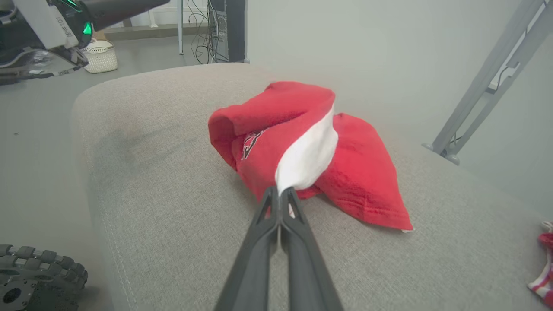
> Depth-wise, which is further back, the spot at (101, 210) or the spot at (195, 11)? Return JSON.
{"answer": "spot at (195, 11)"}
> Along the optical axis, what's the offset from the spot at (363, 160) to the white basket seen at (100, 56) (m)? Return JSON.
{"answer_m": 1.141}
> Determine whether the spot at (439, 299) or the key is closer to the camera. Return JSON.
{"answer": null}
